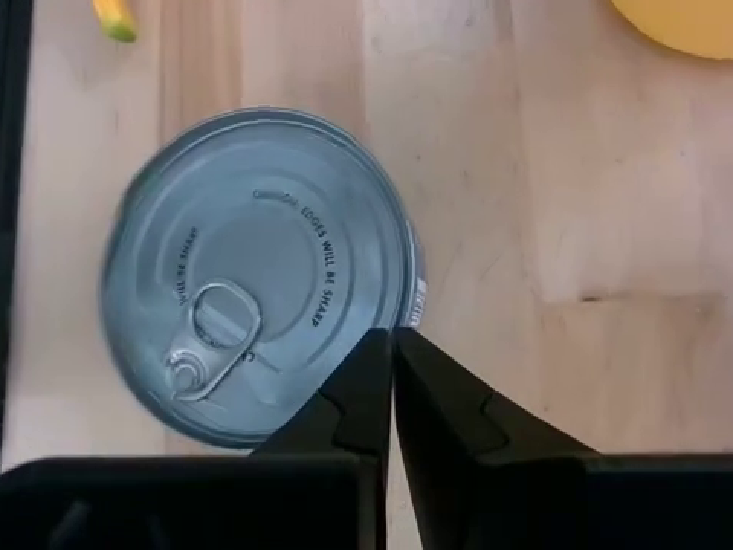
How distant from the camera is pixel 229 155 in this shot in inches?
5.18

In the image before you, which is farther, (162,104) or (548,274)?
(162,104)

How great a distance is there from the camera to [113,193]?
0.177 metres

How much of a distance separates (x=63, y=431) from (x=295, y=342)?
10.5 centimetres

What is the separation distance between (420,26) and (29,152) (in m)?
0.156

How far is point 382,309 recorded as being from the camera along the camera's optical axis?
0.405 feet

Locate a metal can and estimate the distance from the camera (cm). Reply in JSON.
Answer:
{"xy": [255, 275], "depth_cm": 12.7}

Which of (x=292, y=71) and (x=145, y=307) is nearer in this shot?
(x=145, y=307)

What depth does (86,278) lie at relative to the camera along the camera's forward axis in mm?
175

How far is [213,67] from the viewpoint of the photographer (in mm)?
173

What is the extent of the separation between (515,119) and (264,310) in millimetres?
89

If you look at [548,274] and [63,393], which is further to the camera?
[63,393]

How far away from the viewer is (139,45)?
183 mm

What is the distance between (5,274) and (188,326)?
10.6 centimetres

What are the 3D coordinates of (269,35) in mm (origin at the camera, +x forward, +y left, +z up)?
(169, 33, 82)

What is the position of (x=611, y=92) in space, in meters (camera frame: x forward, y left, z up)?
(0.138, -0.068, 0.051)

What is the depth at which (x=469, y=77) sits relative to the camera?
149mm

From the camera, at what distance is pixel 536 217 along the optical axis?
0.455 ft
